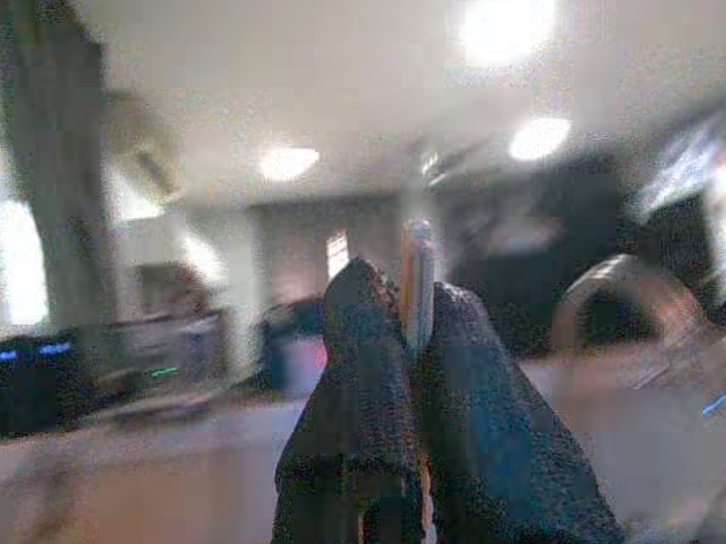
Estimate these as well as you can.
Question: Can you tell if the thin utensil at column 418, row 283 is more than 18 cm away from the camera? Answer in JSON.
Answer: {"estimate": false}

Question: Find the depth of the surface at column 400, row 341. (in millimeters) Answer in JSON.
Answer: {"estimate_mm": 78}

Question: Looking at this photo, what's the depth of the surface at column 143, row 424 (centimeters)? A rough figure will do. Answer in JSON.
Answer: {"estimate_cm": 50}

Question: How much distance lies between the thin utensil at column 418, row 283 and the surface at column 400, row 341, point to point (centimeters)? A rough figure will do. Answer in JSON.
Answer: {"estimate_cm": 1}

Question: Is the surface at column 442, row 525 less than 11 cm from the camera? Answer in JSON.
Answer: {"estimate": true}

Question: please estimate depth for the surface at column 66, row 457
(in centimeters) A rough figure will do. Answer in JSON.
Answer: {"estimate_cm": 52}

